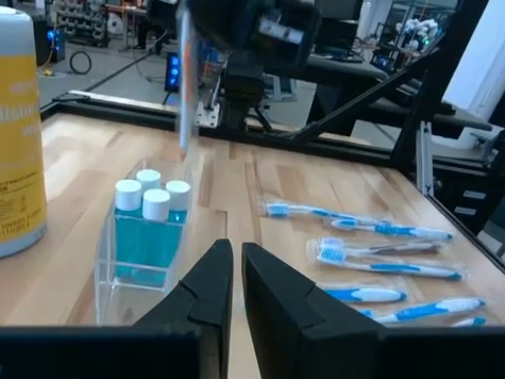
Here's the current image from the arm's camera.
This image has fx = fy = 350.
(1) Would the white lid at pixel (156, 197) have to shift left in the image to move horizontally toward the blue toothbrush at pixel (332, 256)?
Solution: no
(2) If a curtain were drawn across the photo starting from the right edge, would the white lid at pixel (156, 197) be hidden before the centre is?
Solution: no
(3) Sorting by position in the frame with the highest in the image listed first, which of the white lid at pixel (156, 197) or the blue toothbrush at pixel (332, 256) comes first?
Solution: the white lid
(4) A puck slides from the blue toothbrush at pixel (332, 256) horizontally toward the left border of the image. Will it go over the image's central vertical line?
Solution: yes
